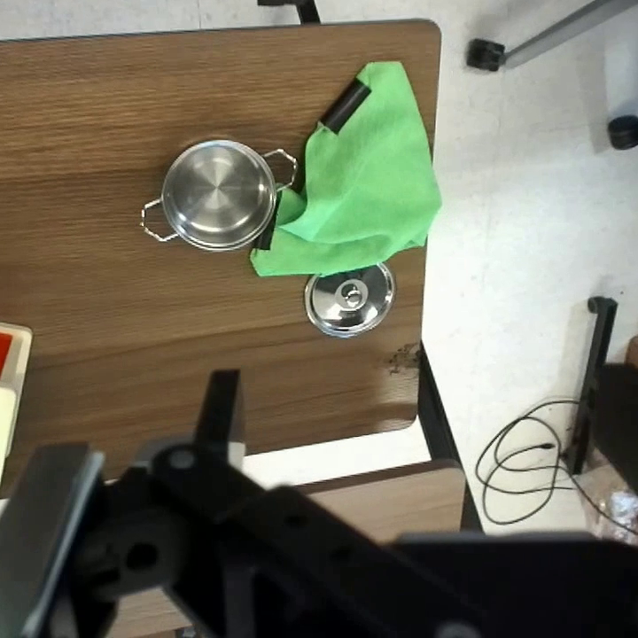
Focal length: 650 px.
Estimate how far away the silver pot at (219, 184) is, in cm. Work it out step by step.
Actual size ≈ 10.0 cm
Opposite edges: (209, 249), (228, 140)
Size in pixels = √((228 - 209)² + (249 - 140)²) = 111 px
Distance = focal length × actual size / size in pixels = 650 × 10.0 / 111 = 58.6 cm
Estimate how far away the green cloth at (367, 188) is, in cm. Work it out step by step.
Actual size ≈ 13.4 cm
Opposite edges: (304, 156), (431, 220)
Size in pixels = √((431 - 304)² + (220 - 156)²) = 142 px
Distance = focal length × actual size / size in pixels = 650 × 13.4 / 142 = 61.3 cm
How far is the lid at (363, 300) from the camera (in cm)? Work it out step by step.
Actual size ≈ 9.4 cm
Opposite edges: (307, 311), (395, 294)
Size in pixels = √((395 - 307)² + (311 - 294)²) = 90 px
Distance = focal length × actual size / size in pixels = 650 × 9.4 / 90 = 67.9 cm
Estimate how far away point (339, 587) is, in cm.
8.3
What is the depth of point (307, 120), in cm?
58.3
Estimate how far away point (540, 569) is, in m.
0.094
